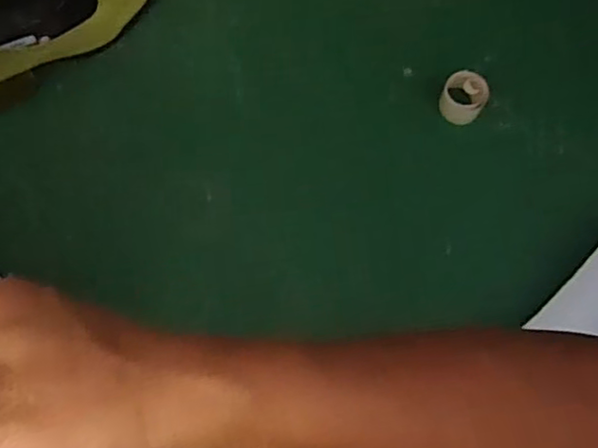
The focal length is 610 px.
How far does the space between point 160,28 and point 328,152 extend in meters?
0.242

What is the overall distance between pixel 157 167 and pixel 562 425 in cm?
51.8

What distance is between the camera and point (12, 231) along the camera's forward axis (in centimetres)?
68.1

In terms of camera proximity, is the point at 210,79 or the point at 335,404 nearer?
the point at 335,404

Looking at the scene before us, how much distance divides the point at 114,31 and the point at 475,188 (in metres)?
0.438

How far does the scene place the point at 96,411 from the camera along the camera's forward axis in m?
0.230

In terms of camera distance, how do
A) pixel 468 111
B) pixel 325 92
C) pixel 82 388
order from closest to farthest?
pixel 82 388 < pixel 468 111 < pixel 325 92

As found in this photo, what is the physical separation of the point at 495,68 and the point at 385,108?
0.134 metres

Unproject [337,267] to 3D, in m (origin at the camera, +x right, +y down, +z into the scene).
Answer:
(0.045, 0.047, 0.692)

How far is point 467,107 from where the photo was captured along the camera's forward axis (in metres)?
0.656

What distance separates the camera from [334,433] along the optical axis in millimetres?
248

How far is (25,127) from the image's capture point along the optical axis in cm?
69.9

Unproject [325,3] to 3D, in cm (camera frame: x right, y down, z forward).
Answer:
(3.2, -26.5, 70.8)

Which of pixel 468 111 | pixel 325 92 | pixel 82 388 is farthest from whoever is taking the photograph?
pixel 325 92

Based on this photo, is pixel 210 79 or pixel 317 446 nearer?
pixel 317 446

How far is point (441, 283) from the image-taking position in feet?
2.176

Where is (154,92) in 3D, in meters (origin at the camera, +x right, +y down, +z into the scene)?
(-0.160, -0.149, 0.683)

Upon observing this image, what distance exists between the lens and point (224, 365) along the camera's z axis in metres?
0.244

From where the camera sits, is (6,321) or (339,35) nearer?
(6,321)

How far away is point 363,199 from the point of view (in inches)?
27.70

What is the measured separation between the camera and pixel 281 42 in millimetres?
706

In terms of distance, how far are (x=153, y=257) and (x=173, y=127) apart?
14.2cm

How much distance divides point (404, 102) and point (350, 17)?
12.2 cm
